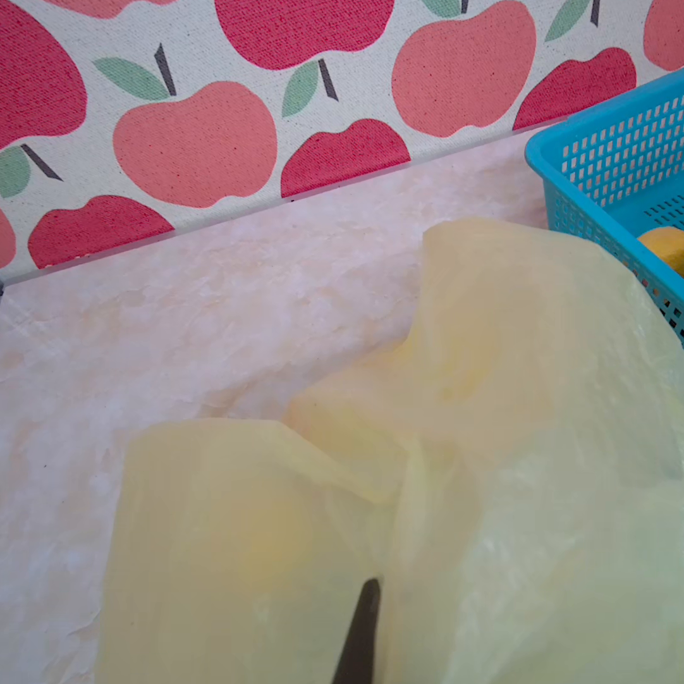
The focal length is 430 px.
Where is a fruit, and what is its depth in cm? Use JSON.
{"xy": [463, 66], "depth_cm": 52.8}
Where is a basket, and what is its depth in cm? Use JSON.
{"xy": [614, 160], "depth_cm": 43.2}
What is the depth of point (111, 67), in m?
0.439
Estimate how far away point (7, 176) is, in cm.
48.5
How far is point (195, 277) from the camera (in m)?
0.502
